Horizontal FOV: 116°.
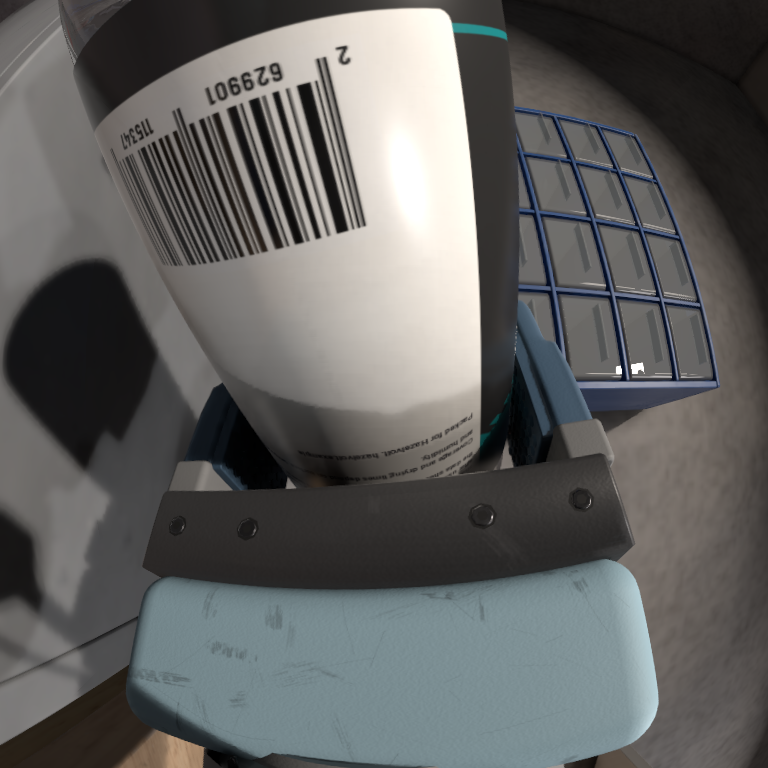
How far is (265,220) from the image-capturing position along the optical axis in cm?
4.0

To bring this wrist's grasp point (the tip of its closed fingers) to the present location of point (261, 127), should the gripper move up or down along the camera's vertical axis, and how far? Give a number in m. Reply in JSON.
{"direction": "up", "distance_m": 0.019}

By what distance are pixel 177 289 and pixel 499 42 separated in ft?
0.203

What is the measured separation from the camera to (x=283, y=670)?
0.046m

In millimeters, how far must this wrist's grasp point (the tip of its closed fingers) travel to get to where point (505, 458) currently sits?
386

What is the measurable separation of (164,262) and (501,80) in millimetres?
57

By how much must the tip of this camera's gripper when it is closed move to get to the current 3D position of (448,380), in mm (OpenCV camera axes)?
(11, 8, -66)

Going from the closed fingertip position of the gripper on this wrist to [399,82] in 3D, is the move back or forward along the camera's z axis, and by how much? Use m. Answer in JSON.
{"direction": "back", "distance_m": 0.099}

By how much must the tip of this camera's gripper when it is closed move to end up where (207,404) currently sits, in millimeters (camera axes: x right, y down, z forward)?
(-52, 14, -28)

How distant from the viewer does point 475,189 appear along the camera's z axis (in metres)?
0.046

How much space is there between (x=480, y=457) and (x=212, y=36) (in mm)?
95

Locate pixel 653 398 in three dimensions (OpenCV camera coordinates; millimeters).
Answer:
(328, 18, 382)

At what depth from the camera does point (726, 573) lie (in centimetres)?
41.2

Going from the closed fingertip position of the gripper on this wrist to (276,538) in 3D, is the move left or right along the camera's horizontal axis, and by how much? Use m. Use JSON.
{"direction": "left", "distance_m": 0.020}

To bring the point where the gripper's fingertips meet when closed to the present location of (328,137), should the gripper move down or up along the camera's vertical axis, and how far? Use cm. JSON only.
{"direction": "up", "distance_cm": 1.8}

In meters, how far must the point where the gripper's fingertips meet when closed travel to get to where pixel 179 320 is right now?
0.155

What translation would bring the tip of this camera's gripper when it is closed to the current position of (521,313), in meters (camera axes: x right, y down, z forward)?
(0.040, -0.012, -0.026)

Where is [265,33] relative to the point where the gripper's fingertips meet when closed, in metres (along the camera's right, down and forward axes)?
(-0.012, -0.026, -0.107)

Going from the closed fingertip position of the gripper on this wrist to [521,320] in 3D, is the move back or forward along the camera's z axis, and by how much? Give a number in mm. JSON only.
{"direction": "back", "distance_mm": 28}

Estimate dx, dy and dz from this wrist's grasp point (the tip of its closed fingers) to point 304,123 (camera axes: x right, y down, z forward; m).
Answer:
(-0.009, -0.019, -0.099)
